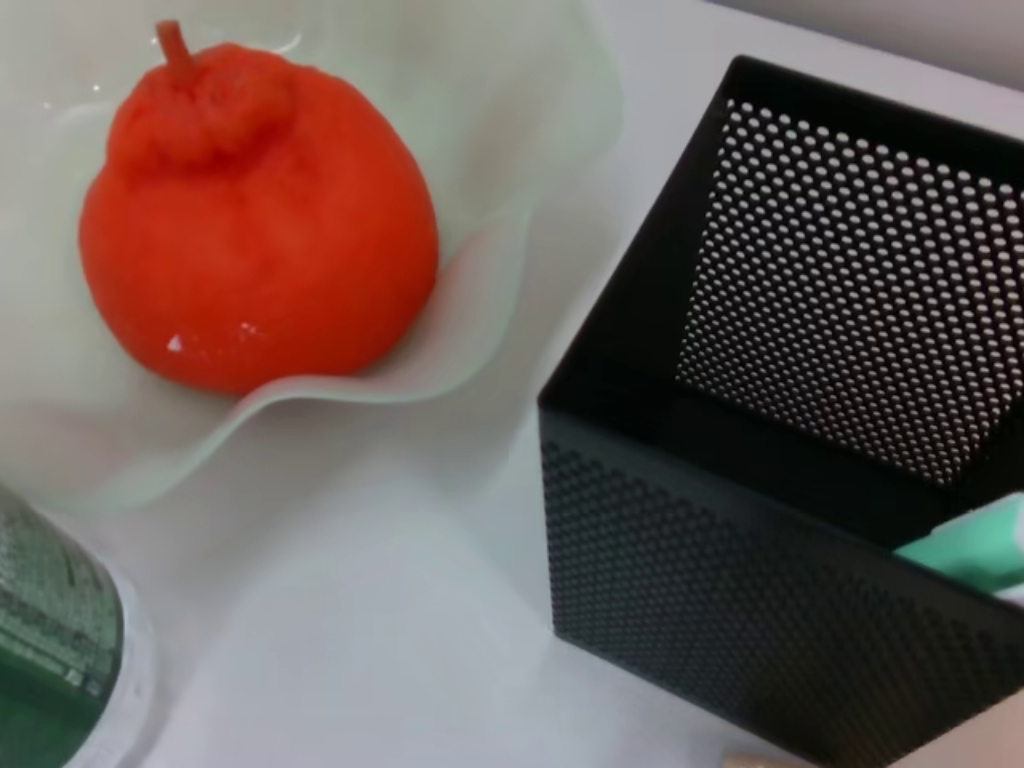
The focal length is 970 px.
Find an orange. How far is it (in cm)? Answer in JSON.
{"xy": [256, 242], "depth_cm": 21.9}
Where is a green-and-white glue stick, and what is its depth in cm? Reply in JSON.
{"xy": [967, 552], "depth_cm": 11.8}
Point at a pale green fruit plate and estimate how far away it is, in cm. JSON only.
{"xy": [480, 272], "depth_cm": 22.1}
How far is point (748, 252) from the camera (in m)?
0.188
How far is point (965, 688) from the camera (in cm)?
13.5
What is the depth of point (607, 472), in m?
0.132
